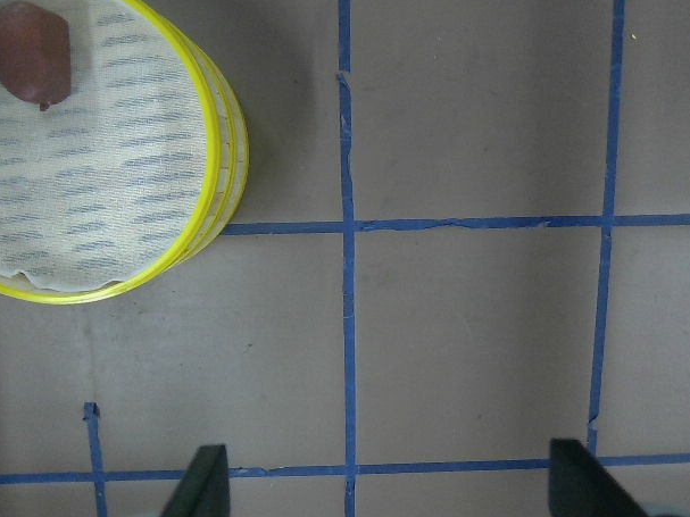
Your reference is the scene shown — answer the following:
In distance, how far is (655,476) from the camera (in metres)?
0.523

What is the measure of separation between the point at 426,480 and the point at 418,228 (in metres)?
0.249

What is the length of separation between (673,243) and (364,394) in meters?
0.320

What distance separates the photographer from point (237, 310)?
0.489 meters

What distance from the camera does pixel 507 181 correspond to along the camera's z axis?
18.71 inches

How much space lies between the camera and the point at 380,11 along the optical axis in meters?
0.451

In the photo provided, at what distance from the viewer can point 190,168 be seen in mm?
382

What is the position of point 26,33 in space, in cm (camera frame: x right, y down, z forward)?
(-20.4, -14.4, 33.8)

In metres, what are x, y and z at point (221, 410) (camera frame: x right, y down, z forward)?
(-0.118, 0.146, 0.505)

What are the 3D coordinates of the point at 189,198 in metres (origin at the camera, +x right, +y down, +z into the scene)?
(-0.113, -0.044, 0.386)

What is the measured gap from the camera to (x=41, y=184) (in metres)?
0.383

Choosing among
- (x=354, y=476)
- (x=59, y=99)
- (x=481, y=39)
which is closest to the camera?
(x=59, y=99)

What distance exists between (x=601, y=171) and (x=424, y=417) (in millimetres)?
281

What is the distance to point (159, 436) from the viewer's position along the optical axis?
0.507m

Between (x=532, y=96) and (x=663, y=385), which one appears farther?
(x=663, y=385)

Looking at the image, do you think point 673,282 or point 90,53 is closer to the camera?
point 90,53

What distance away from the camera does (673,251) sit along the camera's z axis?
48.8cm

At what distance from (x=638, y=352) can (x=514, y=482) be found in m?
0.174

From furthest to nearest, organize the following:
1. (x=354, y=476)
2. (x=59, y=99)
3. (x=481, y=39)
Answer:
(x=354, y=476) → (x=481, y=39) → (x=59, y=99)

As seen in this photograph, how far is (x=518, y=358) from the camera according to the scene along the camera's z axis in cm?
50.2

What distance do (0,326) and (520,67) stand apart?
1.720 ft

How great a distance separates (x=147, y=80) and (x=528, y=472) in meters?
0.487

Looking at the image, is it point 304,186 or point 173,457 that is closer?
point 304,186
